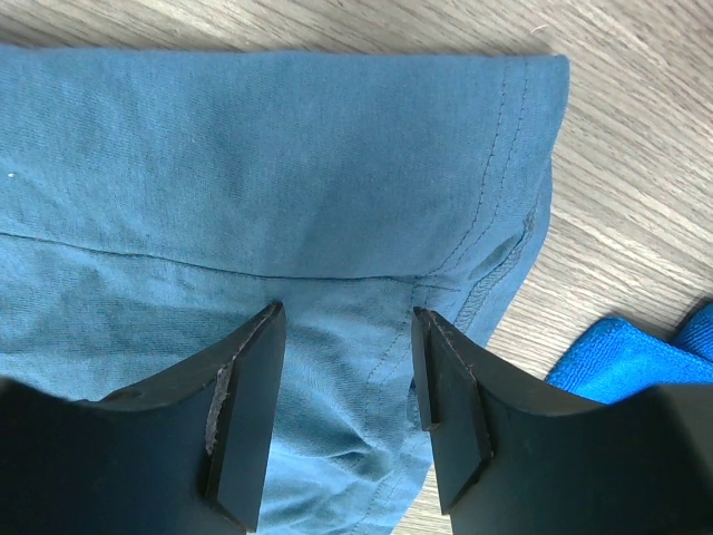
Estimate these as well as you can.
- range to the spot at pixel [9, 217]: 114 millimeters.
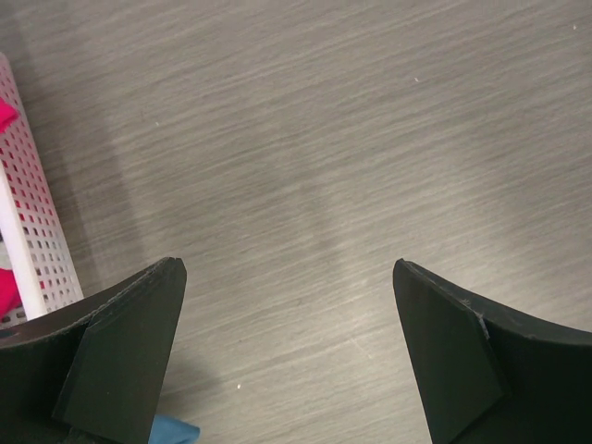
- range to the spot at pixel [524, 46]: 337 millimeters.
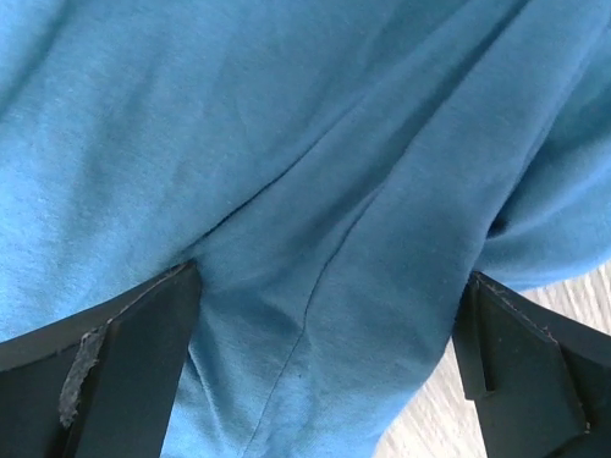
- range to the spot at pixel [287, 40]: 122 millimeters.
